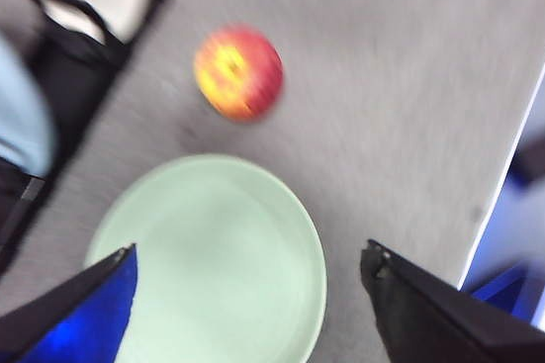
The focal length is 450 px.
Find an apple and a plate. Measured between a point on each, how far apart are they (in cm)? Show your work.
Apple: pixel (238, 71), depth: about 36.0 cm
Plate: pixel (214, 274), depth: about 37.4 cm
Offset across the image: about 16.8 cm
Depth offset = 37.4 - 36.0 = 1.4 cm
Distance = sqrt(offset across the image^2 + depth offset^2) = sqrt(16.8^2 + 1.4^2) = 16.9 cm
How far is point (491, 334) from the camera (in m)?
0.081
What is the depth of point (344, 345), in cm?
33.5
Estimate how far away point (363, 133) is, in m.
0.382
